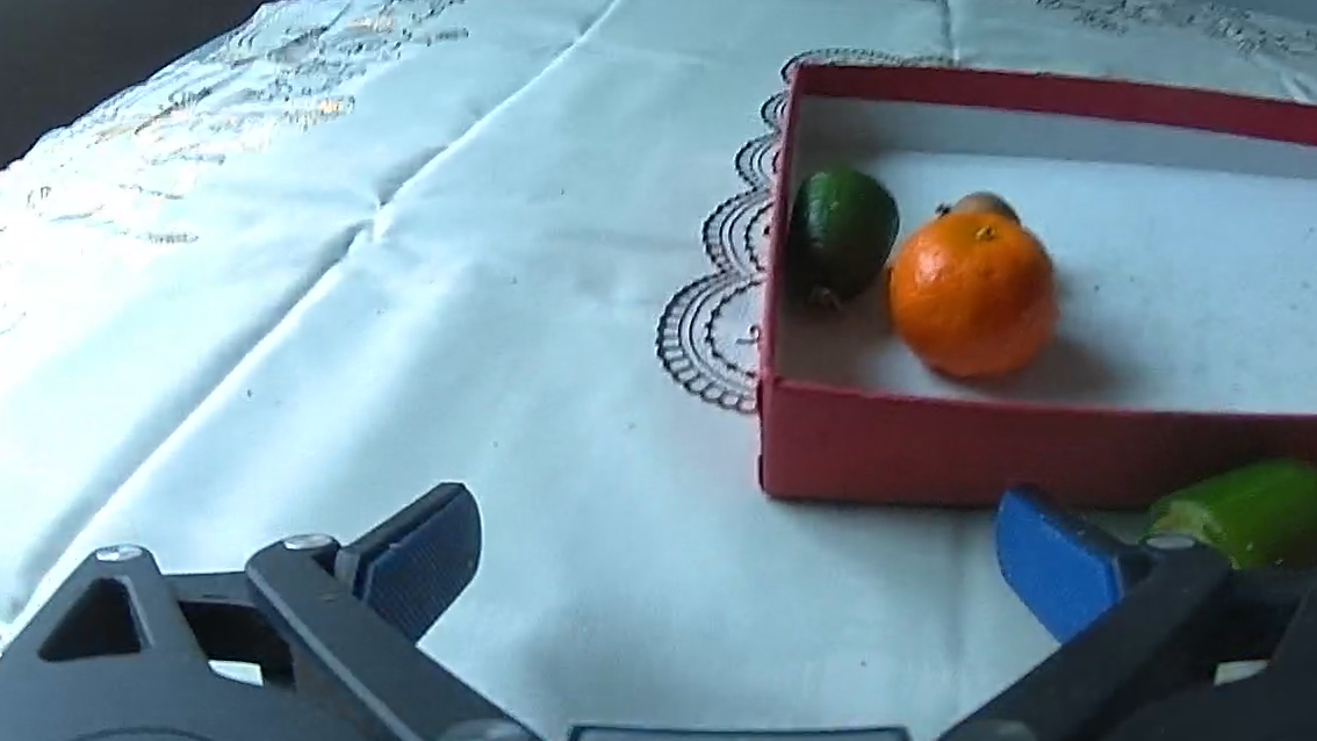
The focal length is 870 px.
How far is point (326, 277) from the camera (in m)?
0.256
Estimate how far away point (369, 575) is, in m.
0.102
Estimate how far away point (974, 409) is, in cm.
16.0
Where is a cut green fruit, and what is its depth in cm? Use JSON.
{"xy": [1276, 509], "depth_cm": 13.8}
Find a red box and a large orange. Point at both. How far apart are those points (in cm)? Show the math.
Red box: at (1258, 263), depth ≈ 26.1 cm
Large orange: at (973, 283), depth ≈ 19.8 cm
Difference across the image ≈ 12.4 cm
Depth difference = 26.1 - 19.8 = 6.3 cm
Total distance = √(difference across the image² + depth difference²) = √(12.4² + 6.3²) = 13.9 cm
